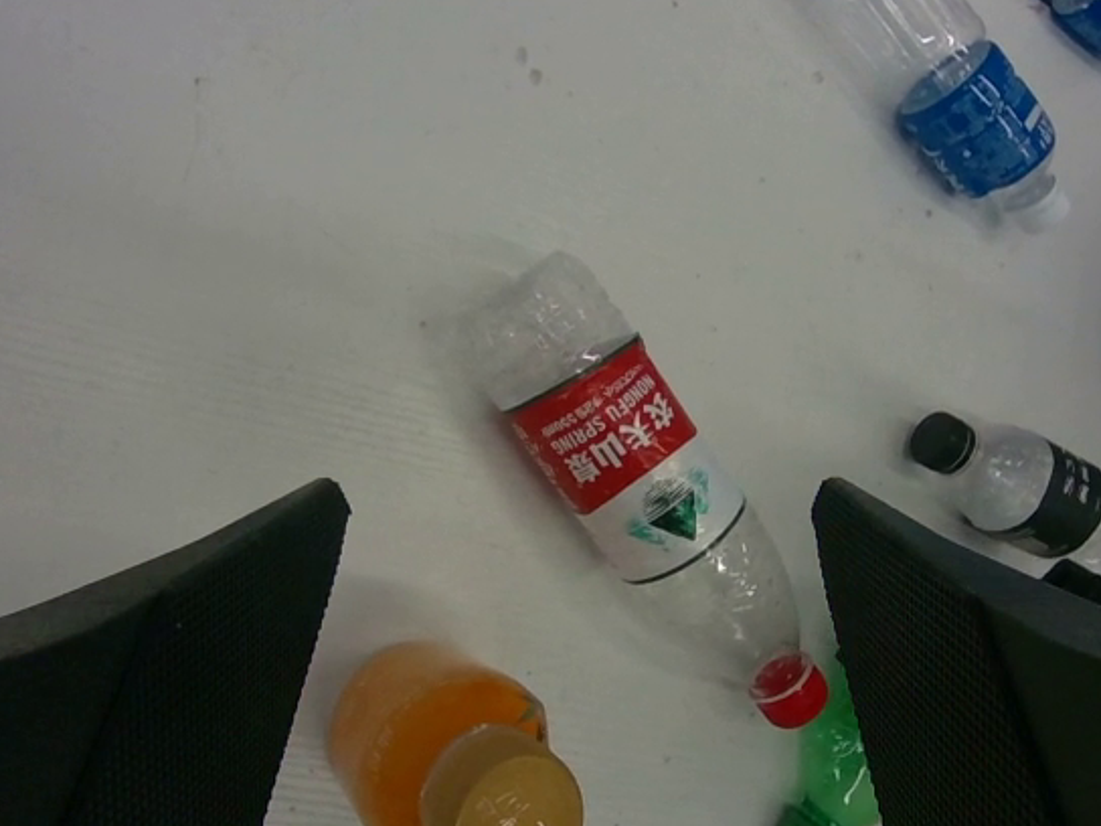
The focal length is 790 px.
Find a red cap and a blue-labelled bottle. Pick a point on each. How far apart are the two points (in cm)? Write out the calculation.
Red cap: pixel (790, 689), depth ≈ 34.3 cm
Blue-labelled bottle: pixel (889, 5), depth ≈ 42.9 cm
Gap across the image ≈ 35.1 cm
Depth gap = 42.9 − 34.3 = 8.6 cm
Straight-line distance = √(gap across the image² + depth gap²) = √(35.1² + 8.6²) = 36.1 cm
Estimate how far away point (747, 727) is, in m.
0.381
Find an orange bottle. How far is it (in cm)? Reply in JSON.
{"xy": [452, 778], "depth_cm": 20.8}
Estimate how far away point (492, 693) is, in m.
0.246
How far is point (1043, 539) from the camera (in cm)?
43.2
